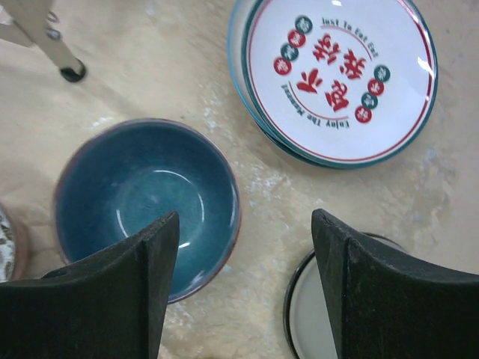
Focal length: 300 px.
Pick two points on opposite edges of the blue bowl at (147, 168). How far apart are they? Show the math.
Actual span ≈ 13.7 cm
Edges: (66, 168), (236, 239)
Apparent span = √((236 - 66)² + (239 - 168)²) = 184 px
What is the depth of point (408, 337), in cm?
6.4
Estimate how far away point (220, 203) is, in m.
0.26
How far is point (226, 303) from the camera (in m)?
0.28
